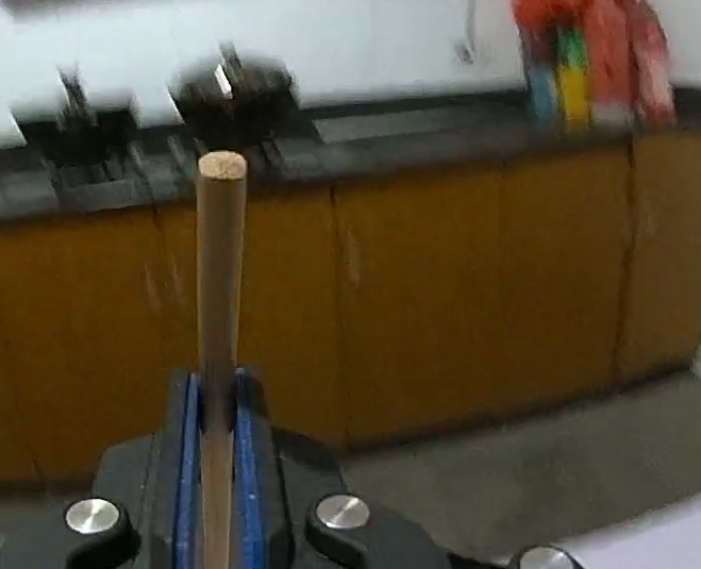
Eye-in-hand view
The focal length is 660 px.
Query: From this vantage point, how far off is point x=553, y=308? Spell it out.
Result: One hundred sixty-four centimetres
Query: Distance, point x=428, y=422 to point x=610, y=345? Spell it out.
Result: Fifty-six centimetres
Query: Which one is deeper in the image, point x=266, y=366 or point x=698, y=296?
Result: Point x=698, y=296
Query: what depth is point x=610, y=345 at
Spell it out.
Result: One hundred seventy-four centimetres
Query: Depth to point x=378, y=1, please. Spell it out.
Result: One hundred eighty-four centimetres
